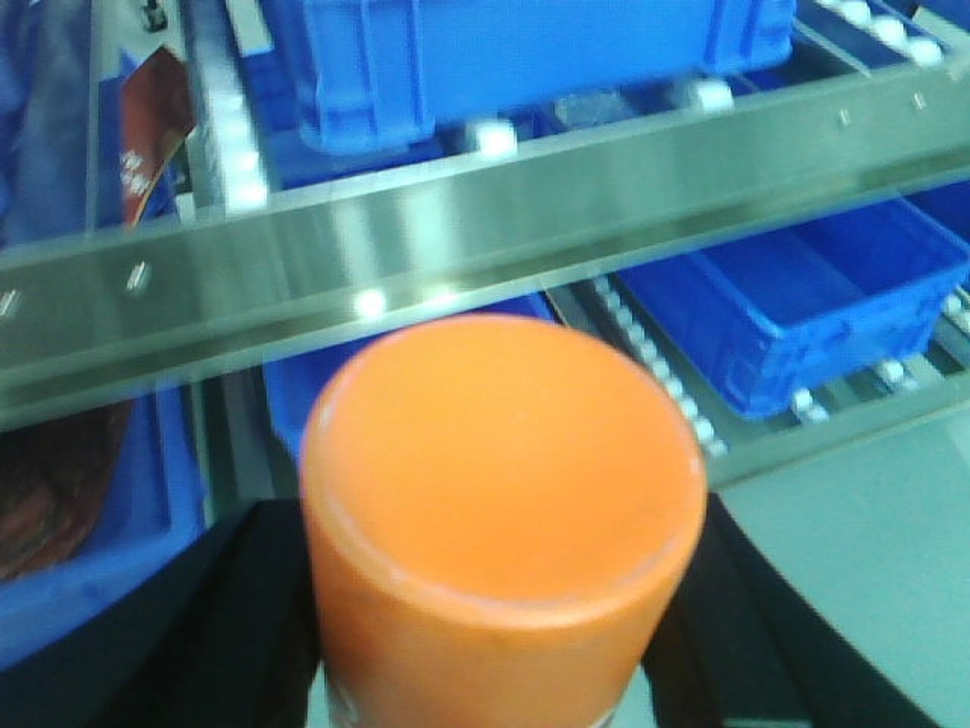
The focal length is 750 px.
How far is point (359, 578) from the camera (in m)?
0.078
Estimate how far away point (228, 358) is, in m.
0.443
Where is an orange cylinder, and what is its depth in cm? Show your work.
Location: (500, 470)
Edge pixels: (305, 520), (704, 520)
Size in the image = 704 - 305 = 399 px
Physical size ~ 4.4 cm
Distance = focal length * physical size / size in the image = 750 * 4.4 / 399 = 8.3 cm
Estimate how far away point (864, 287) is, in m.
1.046
